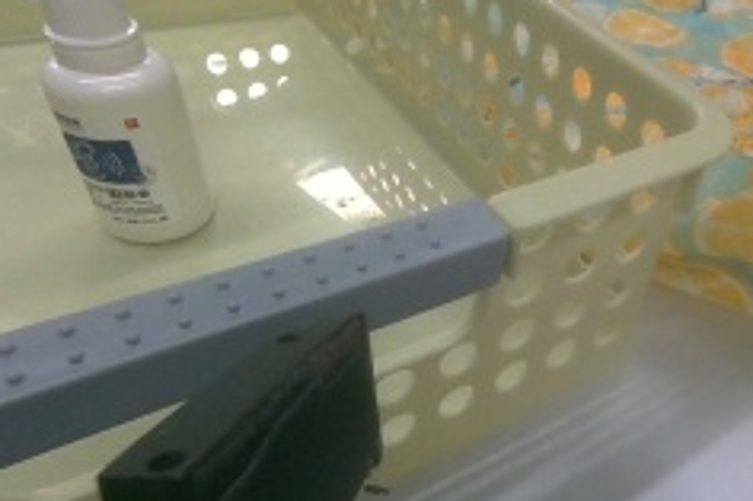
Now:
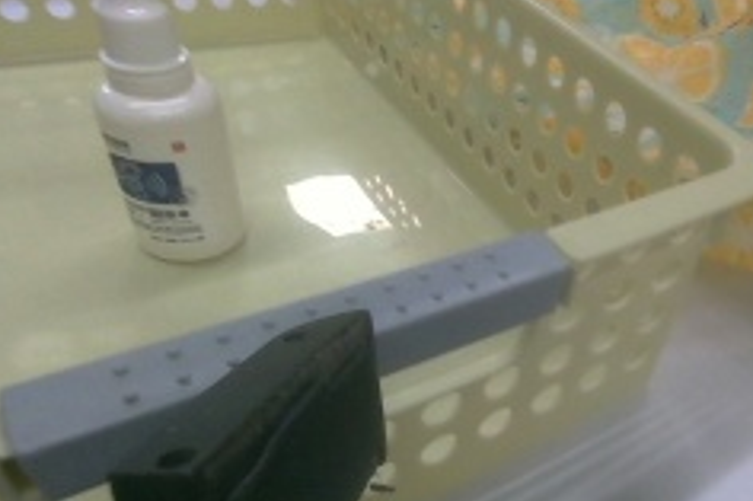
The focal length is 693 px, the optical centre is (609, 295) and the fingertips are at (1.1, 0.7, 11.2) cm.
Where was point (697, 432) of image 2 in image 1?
[671, 411]
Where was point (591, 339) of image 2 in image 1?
[554, 314]
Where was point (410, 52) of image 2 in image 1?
[381, 25]
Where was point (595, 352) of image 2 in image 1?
[559, 327]
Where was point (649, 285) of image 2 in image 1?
[612, 257]
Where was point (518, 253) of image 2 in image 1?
[454, 222]
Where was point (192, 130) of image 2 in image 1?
[145, 107]
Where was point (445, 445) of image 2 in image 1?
[403, 424]
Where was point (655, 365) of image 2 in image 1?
[630, 341]
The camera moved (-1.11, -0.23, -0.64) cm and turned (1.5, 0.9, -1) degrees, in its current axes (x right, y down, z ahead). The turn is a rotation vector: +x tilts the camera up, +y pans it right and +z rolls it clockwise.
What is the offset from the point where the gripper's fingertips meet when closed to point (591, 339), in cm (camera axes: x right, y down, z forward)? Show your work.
In image 1: (554, 314)
Lens distortion: small
With the camera's turn undone = (554, 314) rotated by (-1.5, -0.9, 1) degrees = (542, 331)
Shift in x = 542 - 591 = -49 px
Pixels from centre = 542 - 609 = -67 px
Depth = (focal length × move right - pixels from centre × move ahead) / shift = (693 × (-1.11) - (-67) × (-0.64)) / (-49) = (-769.23 - 42.88) / (-49) = -812.11 / (-49) = 16.6 cm
Right of the camera = (x - centre x) × depth / focal length = (591 - 609) × 16.6 / 693 = -0.4 cm
Down from the camera = (y - centre y) × depth / focal length = (339 - 295) × 16.6 / 693 = 1.1 cm
From the fingertips = (right, down, depth) - fingertips = (-0.4, 1.1, 16.6) - (1.1, 0.7, 11.2) = (-1.5, 0.4, 5.4) cm
Would closing now pinch that exact spot? no
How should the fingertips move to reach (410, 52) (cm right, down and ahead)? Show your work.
In image 1: (381, 25)
Lens distortion: small
With the camera's turn undone = (381, 25) rotated by (-1.5, -0.9, 1) degrees = (376, 40)
Shift in x = 376 - 410 = -34 px
Pixels from centre = 376 - 609 = -233 px
Depth = (focal length × move right - pixels from centre × move ahead) / shift = (693 × (-1.11) - (-233) × (-0.64)) / (-34) = (-769.23 - 149.12) / (-34) = -918.35 / (-34) = 27.0 cm
Right of the camera = (x - centre x) × depth / focal length = (410 - 609) × 27.0 / 693 = -7.8 cm
Down from the camera = (y - centre y) × depth / focal length = (52 - 295) × 27.0 / 693 = -9.5 cm
From the fingertips = (right, down, depth) - fingertips = (-7.8, -9.5, 27.0) - (1.1, 0.7, 11.2) = (-8.9, -10.2, 15.8) cm
Would closing now pinch that exact spot? no
